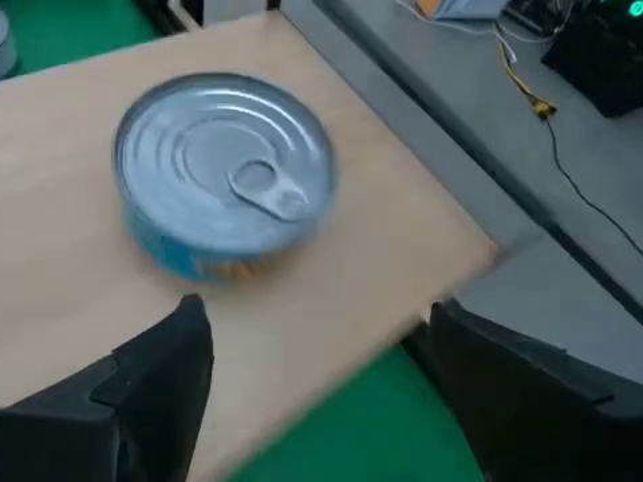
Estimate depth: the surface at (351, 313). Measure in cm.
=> 17.4 centimetres.
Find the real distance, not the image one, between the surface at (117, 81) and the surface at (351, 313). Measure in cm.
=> 15.1 centimetres.
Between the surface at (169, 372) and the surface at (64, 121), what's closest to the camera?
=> The surface at (169, 372).
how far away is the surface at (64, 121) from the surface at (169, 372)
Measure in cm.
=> 15.2 centimetres.
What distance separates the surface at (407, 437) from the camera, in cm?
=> 31.0 centimetres.
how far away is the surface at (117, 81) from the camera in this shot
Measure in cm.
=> 19.5 centimetres.
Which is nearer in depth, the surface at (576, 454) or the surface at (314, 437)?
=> The surface at (576, 454).
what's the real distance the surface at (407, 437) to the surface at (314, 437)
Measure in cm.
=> 6.9 centimetres.
